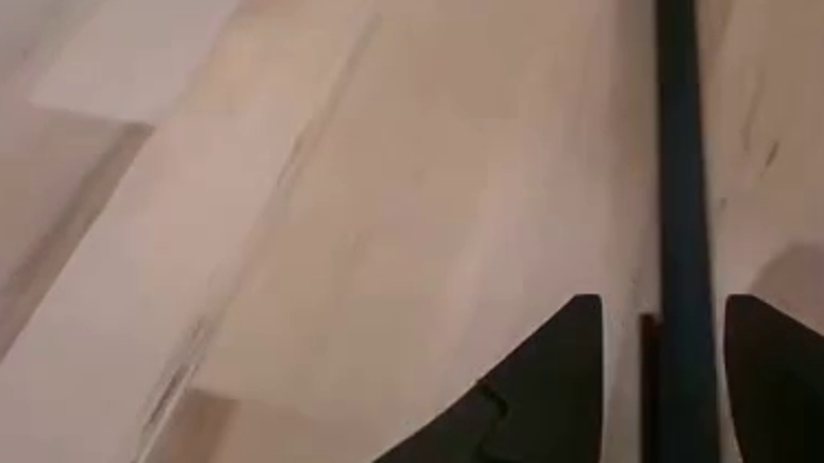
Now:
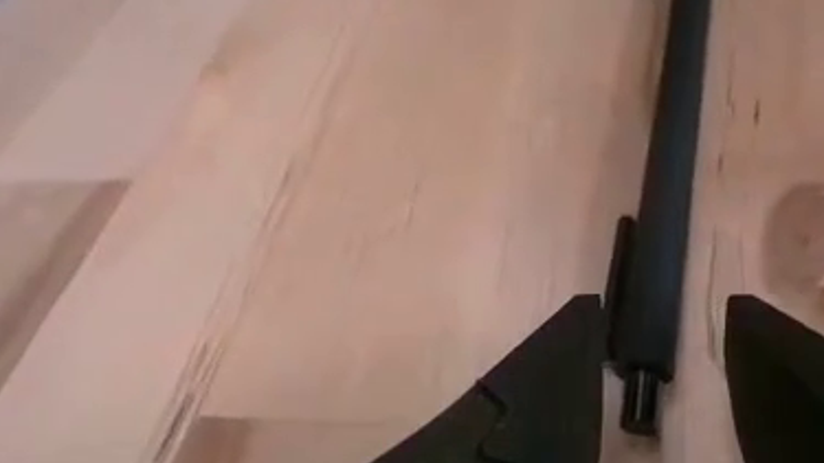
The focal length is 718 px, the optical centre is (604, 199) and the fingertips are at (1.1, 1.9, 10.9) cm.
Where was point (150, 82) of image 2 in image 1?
[182, 17]
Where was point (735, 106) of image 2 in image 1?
[750, 143]
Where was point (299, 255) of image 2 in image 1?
[302, 231]
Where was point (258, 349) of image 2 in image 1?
[250, 326]
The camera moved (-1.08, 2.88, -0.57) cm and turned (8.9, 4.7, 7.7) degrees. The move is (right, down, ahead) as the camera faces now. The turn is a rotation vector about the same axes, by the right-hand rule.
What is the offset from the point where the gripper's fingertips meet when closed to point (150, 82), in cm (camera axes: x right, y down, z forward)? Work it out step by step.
In image 1: (182, 17)
Lens distortion: small
With the camera's turn undone = (182, 17) rotated by (-8.9, -4.7, -7.7) degrees = (95, 189)
Shift in y = 189 - 82 = 107 px
Pixels from centre = 189 - 199 = -10 px
Depth = (focal length * move down - pixels from centre * move ahead) / shift = (718 * 2.88 - (-10) * (-0.57)) / 107 = (2067.84 - 5.7) / 107 = 2062.14 / 107 = 19.3 cm
Right of the camera ≈ -12.4 cm
Down from the camera ≈ -3.2 cm
Offset = (right, down, depth) - fingertips = (-12.4, -3.2, 19.3) - (1.1, 1.9, 10.9) = (-13.5, -5.1, 8.4) cm
Is that point where the fingertips would close? no
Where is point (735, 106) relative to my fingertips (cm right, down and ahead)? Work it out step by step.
In image 1: (750, 143)
Lens distortion: small
With the camera's turn undone = (750, 143) rotated by (-8.9, -4.7, -7.7) degrees = (688, 240)
Shift in y = 240 - 106 = 134 px
Pixels from centre = 240 - 199 = 41 px
Depth = (focal length * move down - pixels from centre * move ahead) / shift = (718 * 2.88 - 41 * (-0.57)) / 134 = (2067.84 - (-23.37)) / 134 = 2091.21 / 134 = 15.6 cm
Right of the camera = (x - centre x) * depth / focal length = (735 - 604) * 15.6 / 718 = 2.8 cm
Down from the camera = (y - centre y) * depth / focal length = (106 - 199) * 15.6 / 718 = -2.0 cm
Offset = (right, down, depth) - fingertips = (2.8, -2.0, 15.6) - (1.1, 1.9, 10.9) = (1.7, -3.9, 4.7) cm
Is that point where the fingertips would close? no
